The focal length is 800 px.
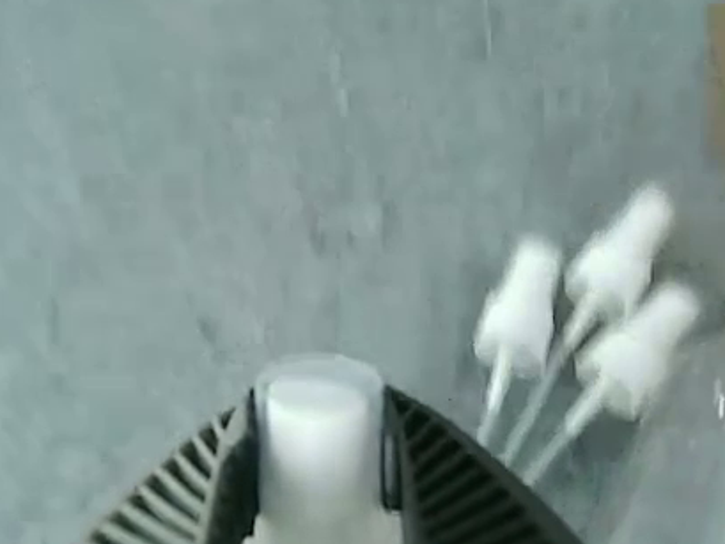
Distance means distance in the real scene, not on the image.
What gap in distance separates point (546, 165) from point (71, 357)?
0.180 metres

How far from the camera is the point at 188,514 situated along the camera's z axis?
0.102 meters

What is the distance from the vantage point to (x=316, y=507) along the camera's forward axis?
124 millimetres

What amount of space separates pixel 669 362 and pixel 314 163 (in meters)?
0.141

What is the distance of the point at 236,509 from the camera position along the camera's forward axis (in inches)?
4.31

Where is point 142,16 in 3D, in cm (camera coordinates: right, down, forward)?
(-9.2, -10.7, 34.5)

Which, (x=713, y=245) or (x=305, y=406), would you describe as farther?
(x=713, y=245)

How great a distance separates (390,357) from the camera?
263 mm

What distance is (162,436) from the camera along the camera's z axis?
265mm

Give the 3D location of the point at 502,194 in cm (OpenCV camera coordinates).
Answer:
(4.9, -2.7, 28.1)

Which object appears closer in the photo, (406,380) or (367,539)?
(367,539)

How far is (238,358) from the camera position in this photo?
27.2 cm

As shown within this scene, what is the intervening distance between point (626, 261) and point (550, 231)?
3.1cm

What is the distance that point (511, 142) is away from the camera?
0.289 m

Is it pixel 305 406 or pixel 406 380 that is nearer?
pixel 305 406

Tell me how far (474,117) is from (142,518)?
0.739 ft

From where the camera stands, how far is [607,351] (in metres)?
0.240

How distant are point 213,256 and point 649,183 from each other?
154mm

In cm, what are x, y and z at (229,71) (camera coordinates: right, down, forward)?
(-5.3, -7.9, 32.3)

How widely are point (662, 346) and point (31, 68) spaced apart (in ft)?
0.898

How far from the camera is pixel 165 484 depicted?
0.107 m
